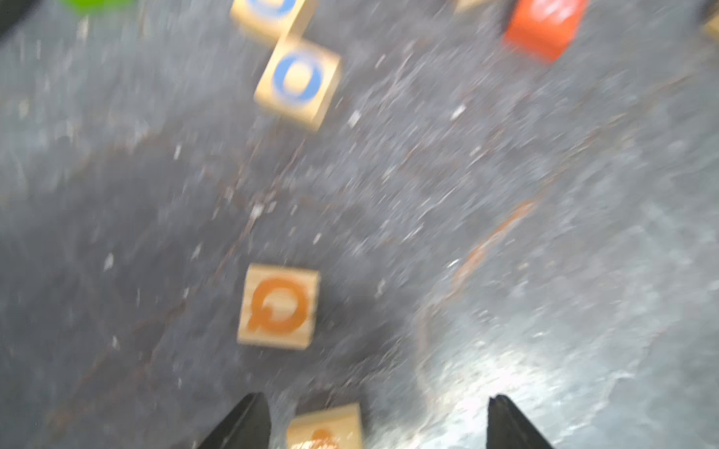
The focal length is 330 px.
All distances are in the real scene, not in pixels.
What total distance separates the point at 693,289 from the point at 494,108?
0.127 metres

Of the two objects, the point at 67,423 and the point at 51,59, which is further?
the point at 51,59

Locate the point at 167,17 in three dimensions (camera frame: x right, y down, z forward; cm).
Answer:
(-9.8, -10.0, 17.5)

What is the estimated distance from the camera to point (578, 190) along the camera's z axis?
0.160m

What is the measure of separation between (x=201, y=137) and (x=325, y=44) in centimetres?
7.6

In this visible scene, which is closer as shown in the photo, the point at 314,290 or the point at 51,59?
the point at 314,290

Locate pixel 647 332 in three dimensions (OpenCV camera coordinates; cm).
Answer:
(13.8, 4.8, 15.0)

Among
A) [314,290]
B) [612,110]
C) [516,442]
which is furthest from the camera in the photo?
[612,110]

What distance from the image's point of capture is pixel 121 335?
15.5 cm

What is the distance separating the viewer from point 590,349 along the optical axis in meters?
0.150

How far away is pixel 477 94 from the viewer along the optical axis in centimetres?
16.7

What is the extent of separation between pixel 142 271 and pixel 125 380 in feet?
0.149

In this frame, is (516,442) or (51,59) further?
(51,59)

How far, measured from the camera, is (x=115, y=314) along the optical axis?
156mm

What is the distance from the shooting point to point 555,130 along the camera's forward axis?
0.164 metres

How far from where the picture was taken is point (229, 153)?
0.541 ft

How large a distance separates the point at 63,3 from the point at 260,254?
0.523 feet

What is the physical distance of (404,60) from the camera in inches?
6.68

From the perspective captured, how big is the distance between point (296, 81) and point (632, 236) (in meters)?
0.177

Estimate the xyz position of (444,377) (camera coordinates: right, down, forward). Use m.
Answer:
(0.040, 0.066, 0.149)

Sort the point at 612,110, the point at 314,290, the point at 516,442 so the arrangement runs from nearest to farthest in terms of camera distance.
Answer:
the point at 516,442 < the point at 314,290 < the point at 612,110

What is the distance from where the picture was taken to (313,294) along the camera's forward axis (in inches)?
5.57

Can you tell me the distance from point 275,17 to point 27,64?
0.128 meters
